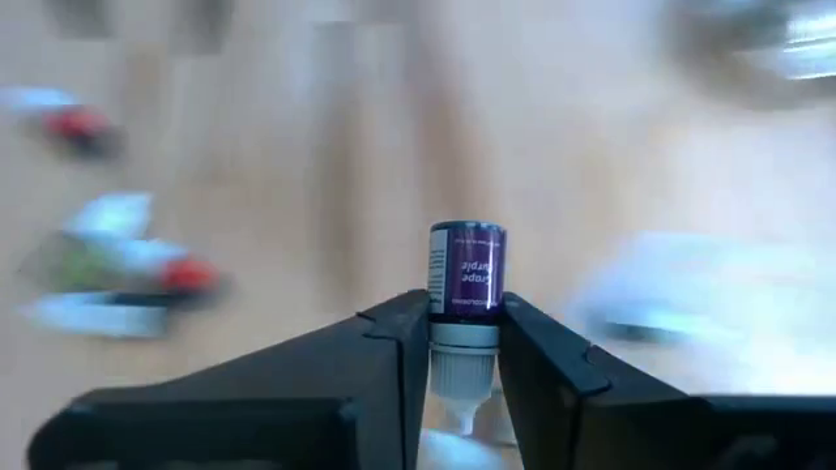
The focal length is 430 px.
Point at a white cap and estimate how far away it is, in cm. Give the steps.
Position in the image: (463, 344)
Opposite edges: (431, 379), (491, 379)
Size in the image = 491 − 431 = 60 px
Physical size ≈ 1.3 cm
Distance = focal length × physical size ÷ size in the image = 430 × 1.3 ÷ 60 = 9.3 cm
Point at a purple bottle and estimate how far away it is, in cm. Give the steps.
Position in the image: (465, 240)
Opposite edges: (464, 323), (469, 221)
Size in the image = √((469 − 464)² + (323 − 221)²) = 102 px
Physical size ≈ 2.2 cm
Distance = focal length × physical size ÷ size in the image = 430 × 2.2 ÷ 102 = 9.3 cm
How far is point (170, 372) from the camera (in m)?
0.18
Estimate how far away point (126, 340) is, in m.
0.18
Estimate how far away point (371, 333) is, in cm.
7.1
